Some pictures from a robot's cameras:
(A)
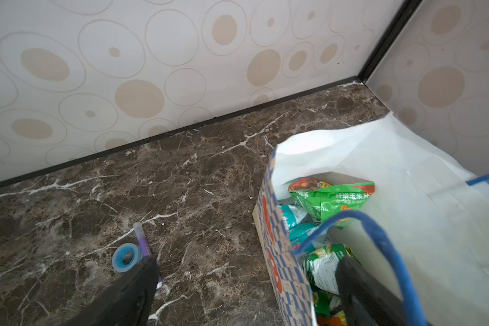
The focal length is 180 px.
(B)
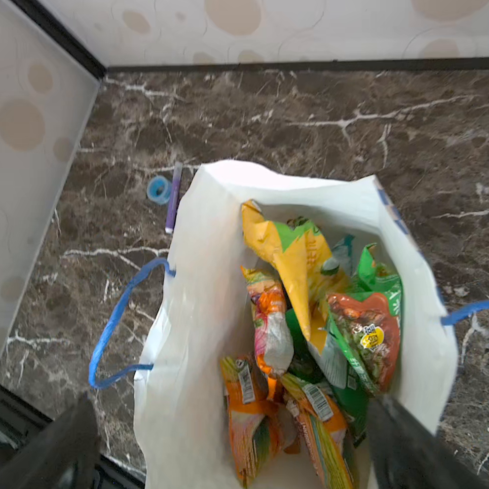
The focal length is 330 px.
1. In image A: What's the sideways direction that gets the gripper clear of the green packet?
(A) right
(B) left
B
